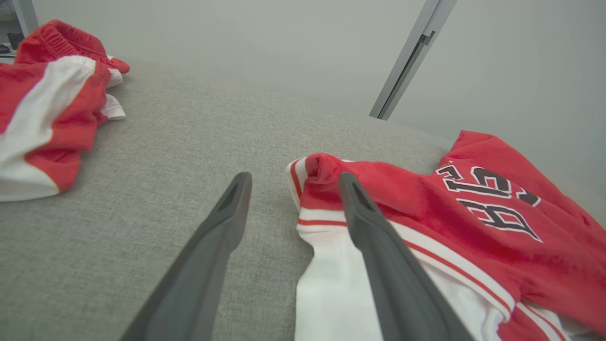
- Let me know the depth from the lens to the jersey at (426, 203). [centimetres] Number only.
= 17.3
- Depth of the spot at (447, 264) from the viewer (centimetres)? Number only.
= 15.4
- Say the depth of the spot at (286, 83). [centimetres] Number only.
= 66.5
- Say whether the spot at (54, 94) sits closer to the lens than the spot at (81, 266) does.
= No.
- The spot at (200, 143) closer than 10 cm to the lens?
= No.
